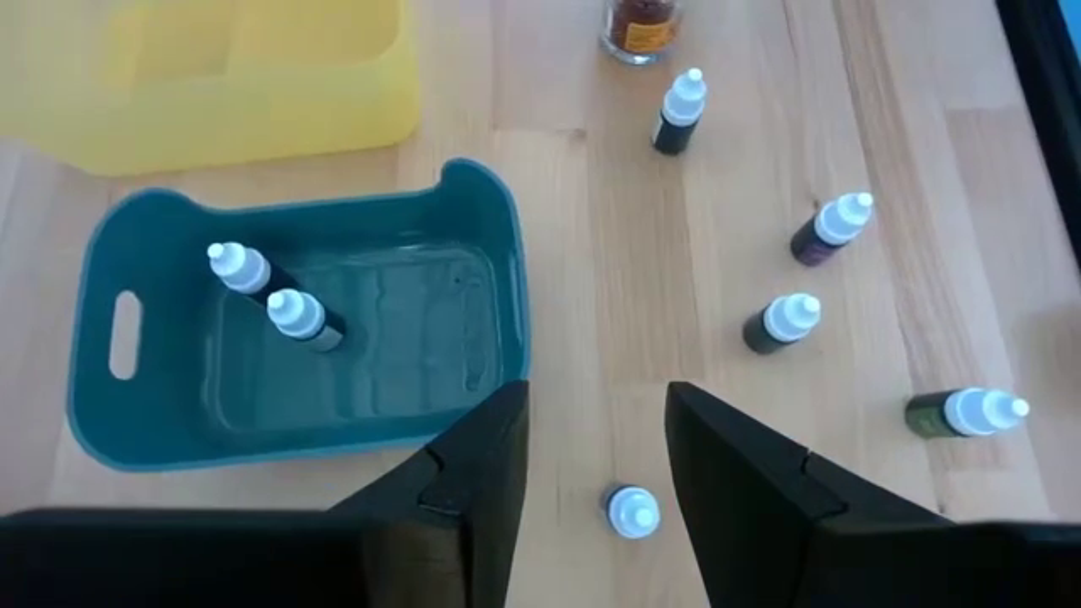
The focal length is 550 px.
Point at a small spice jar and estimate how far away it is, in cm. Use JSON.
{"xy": [639, 32], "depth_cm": 27.2}
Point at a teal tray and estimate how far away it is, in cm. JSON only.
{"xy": [407, 260], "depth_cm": 25.6}
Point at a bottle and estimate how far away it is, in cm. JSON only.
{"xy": [831, 228], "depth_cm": 23.1}
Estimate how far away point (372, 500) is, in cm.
6.0
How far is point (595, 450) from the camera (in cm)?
23.5
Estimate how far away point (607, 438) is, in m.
0.24
